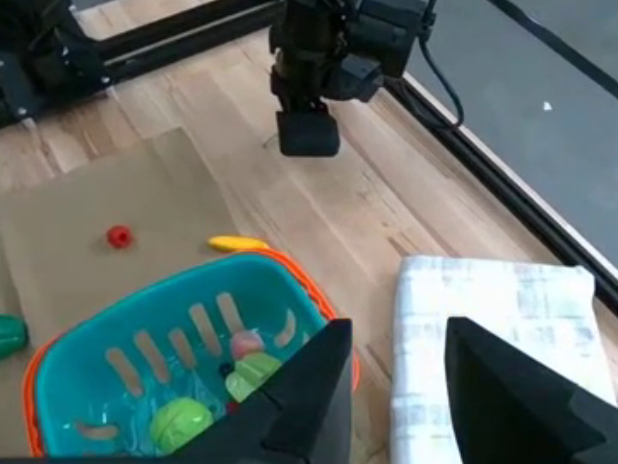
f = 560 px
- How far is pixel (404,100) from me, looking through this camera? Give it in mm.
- 738 millimetres.
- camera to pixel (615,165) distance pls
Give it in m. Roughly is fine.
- 1.86 metres.
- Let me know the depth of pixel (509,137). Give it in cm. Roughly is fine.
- 196 centimetres.
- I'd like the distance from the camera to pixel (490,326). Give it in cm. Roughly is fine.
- 52 centimetres.
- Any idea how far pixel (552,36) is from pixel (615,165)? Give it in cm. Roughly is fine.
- 74 centimetres.
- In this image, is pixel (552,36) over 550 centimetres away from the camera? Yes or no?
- No.
